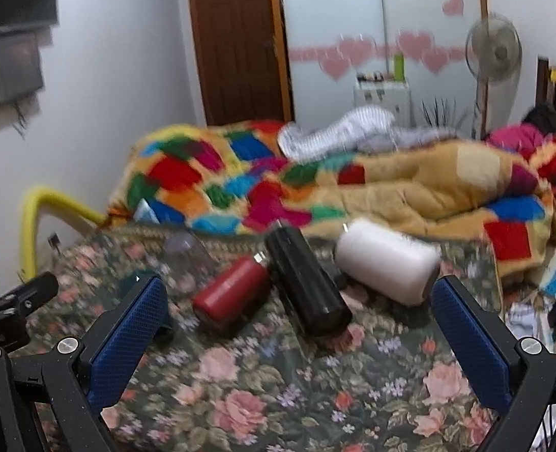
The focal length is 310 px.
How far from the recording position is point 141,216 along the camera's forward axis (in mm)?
794

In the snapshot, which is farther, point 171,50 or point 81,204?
point 171,50

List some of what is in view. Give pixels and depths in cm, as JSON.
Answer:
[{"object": "patchwork quilt", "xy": [306, 180], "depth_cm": 91.1}, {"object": "red bottle", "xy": [233, 292], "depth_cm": 40.1}]

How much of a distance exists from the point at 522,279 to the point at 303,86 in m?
1.94

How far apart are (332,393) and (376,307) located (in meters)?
0.14

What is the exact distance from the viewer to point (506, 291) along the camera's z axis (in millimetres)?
562

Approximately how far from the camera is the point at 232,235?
709 millimetres

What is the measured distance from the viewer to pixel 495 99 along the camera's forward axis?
1.70 meters

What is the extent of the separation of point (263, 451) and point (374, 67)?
2221 mm

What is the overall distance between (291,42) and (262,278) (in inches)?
79.38

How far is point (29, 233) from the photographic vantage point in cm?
104.8

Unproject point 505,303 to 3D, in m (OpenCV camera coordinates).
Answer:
(0.485, 0.183, 0.536)

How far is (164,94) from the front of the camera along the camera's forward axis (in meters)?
2.31

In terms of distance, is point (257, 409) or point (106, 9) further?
point (106, 9)

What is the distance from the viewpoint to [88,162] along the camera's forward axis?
1.53 metres

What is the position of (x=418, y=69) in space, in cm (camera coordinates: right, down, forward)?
(98.4, -107.7, 184.3)

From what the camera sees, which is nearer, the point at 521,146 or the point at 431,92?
the point at 521,146

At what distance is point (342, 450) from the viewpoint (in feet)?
0.83
